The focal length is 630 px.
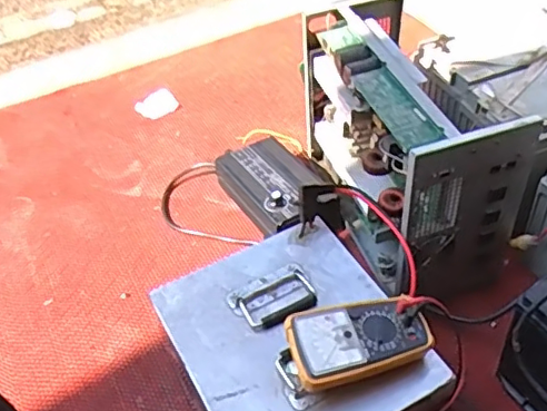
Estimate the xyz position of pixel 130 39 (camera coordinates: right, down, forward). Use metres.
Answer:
(-0.393, -0.457, 1.775)

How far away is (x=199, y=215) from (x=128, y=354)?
0.303 meters

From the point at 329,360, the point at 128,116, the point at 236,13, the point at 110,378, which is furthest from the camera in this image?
the point at 236,13

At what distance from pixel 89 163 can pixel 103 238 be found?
0.220 metres

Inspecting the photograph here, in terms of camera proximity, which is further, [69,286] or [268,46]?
[268,46]

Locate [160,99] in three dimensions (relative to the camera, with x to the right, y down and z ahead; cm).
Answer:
(-25.0, -23.5, 142.4)

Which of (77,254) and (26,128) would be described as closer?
(77,254)

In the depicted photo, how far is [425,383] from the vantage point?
0.718 m

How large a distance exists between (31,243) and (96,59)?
746mm

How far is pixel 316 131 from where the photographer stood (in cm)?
114.9

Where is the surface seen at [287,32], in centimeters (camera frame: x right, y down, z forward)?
(3.5, -42.0, 155.2)

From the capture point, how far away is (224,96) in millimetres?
1421

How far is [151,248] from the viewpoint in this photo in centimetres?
111.3

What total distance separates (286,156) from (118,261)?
358 mm

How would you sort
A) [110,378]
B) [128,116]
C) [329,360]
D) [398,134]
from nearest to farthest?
1. [329,360]
2. [398,134]
3. [110,378]
4. [128,116]

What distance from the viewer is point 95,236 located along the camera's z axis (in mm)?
1159

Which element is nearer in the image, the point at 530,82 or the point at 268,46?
the point at 530,82

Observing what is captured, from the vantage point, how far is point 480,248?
0.939 meters

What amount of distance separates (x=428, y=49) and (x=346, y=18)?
0.207 m

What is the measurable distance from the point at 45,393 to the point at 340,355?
0.474 m

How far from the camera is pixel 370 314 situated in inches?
28.95

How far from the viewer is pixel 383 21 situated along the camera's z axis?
107.4 cm

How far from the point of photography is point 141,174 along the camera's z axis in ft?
4.186
